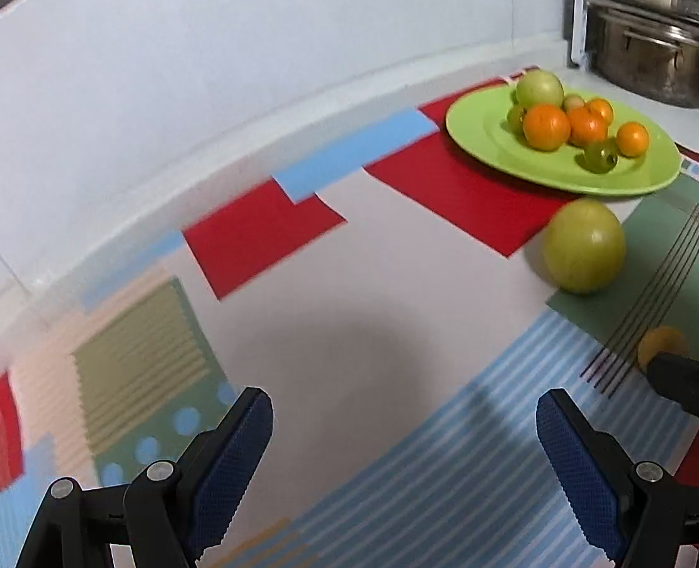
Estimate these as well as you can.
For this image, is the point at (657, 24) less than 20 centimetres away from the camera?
no
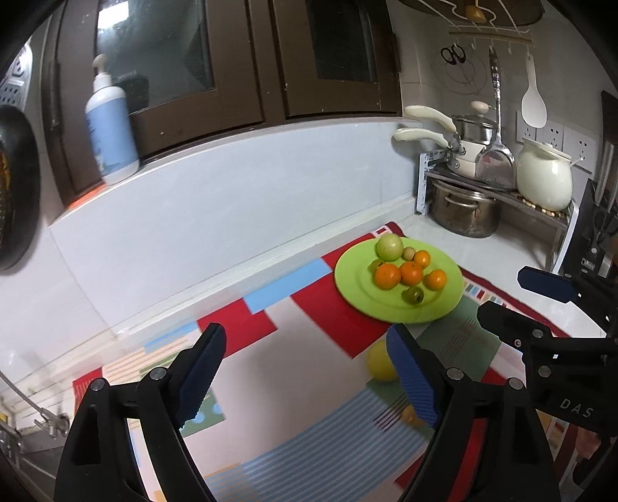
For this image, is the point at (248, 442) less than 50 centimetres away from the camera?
yes
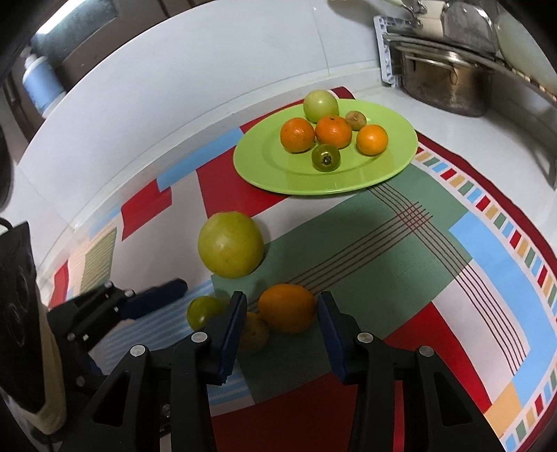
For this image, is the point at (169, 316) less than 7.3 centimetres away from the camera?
no
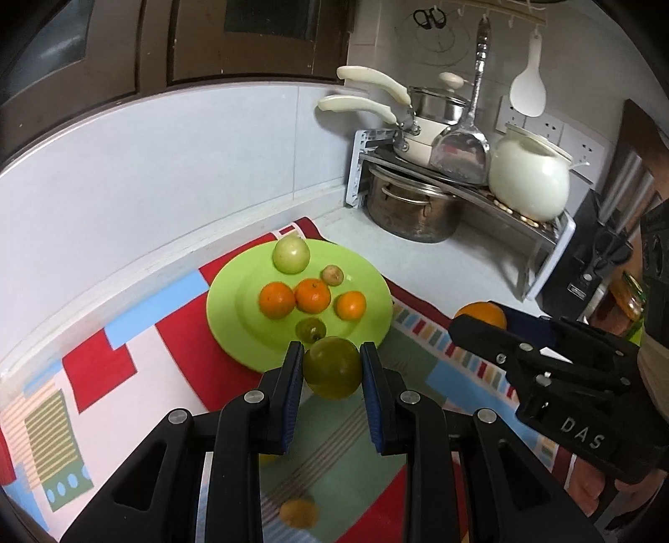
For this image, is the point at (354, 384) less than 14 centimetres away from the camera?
yes
